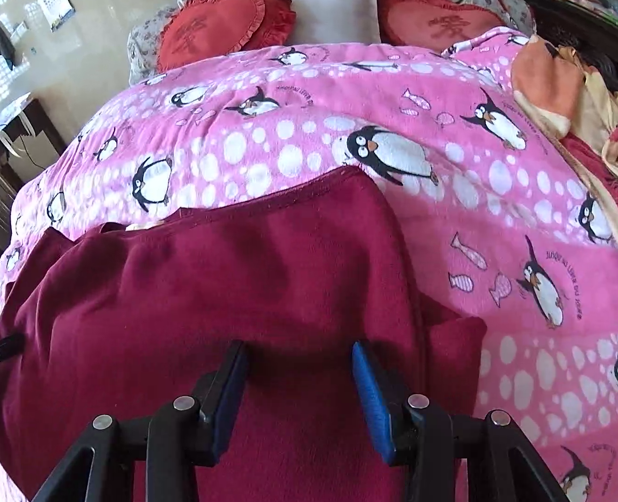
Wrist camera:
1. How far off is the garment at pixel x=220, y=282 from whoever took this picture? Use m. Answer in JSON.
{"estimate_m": 0.140}
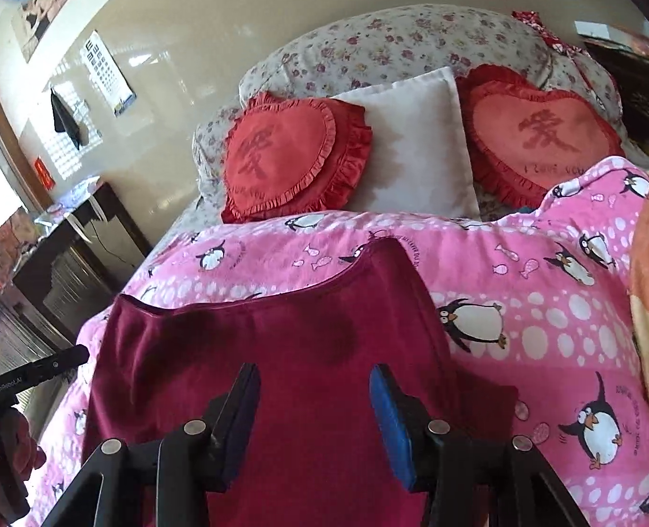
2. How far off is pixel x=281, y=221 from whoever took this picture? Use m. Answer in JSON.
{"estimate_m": 0.371}
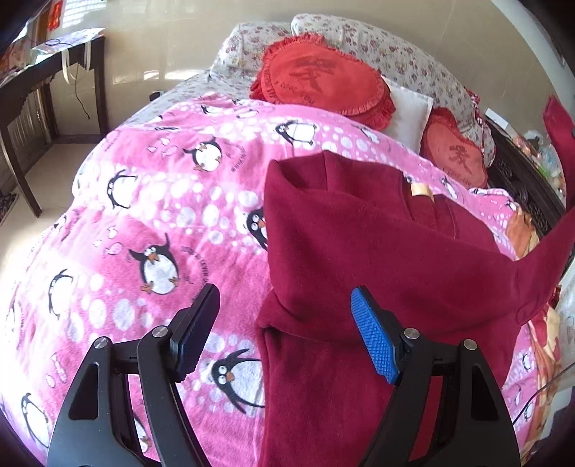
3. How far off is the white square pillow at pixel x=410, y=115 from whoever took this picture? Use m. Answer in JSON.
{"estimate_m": 0.571}
